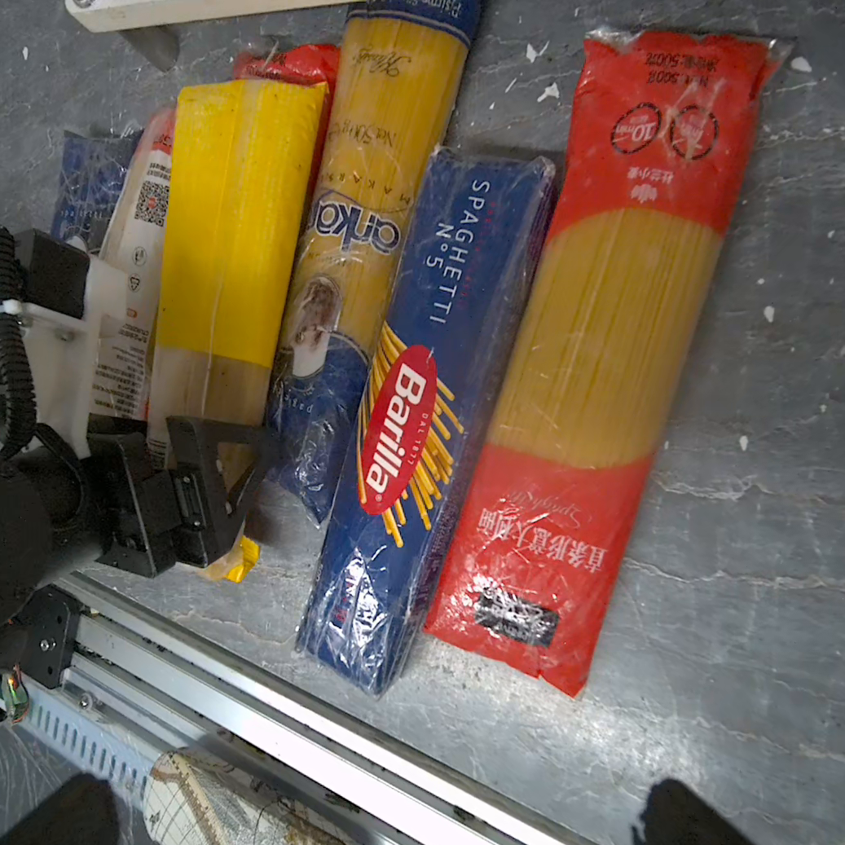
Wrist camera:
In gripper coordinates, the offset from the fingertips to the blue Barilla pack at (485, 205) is 5.6 centimeters right, 8.3 centimeters up and 23.6 centimeters forward.
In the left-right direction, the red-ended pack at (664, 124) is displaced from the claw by 12.8 centimeters right.
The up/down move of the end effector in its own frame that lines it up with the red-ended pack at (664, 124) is 11.3 centimeters up.
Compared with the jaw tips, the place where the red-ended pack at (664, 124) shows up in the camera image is higher.
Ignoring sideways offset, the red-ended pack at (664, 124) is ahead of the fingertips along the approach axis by 21.7 centimeters.
